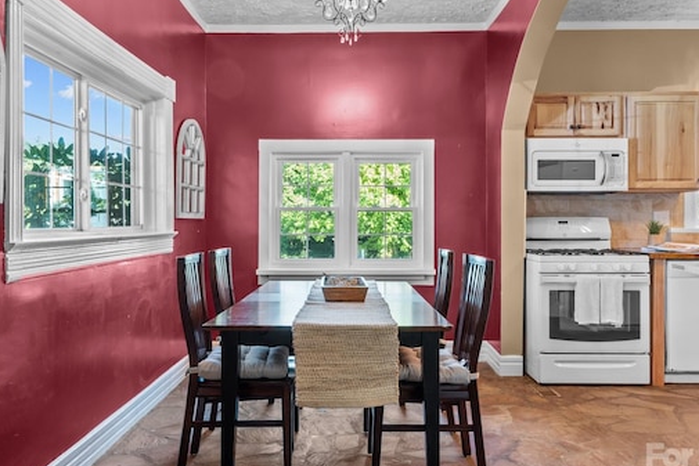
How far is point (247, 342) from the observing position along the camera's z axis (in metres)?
2.09

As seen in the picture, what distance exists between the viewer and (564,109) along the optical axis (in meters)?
4.02

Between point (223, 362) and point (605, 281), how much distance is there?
2.80 meters

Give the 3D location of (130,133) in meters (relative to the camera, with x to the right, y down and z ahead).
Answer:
(-1.41, -0.64, 3.40)

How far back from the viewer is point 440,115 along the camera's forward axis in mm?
4447

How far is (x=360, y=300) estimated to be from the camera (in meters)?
2.55

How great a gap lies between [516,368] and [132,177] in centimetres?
306

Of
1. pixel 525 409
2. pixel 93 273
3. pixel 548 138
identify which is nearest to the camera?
pixel 93 273

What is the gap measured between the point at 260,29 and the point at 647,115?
313 cm

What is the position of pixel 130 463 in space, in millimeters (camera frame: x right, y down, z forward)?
(-1043, 1101, 2535)

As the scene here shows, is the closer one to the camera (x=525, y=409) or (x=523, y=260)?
(x=525, y=409)

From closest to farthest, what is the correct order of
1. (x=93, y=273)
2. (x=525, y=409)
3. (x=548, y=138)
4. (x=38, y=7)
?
1. (x=38, y=7)
2. (x=93, y=273)
3. (x=525, y=409)
4. (x=548, y=138)

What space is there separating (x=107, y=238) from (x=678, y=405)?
356 centimetres

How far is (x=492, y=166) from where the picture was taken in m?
4.30

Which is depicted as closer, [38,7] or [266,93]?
[38,7]

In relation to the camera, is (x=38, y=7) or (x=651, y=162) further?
(x=651, y=162)

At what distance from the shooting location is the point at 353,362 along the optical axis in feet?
6.61

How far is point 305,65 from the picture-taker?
14.6 ft

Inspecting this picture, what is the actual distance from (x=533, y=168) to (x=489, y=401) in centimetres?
174

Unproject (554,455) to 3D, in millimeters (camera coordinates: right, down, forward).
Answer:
(1013, 1102, 2645)

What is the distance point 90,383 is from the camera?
8.46 ft

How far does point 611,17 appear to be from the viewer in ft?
14.1

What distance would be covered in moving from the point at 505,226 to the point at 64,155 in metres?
2.97
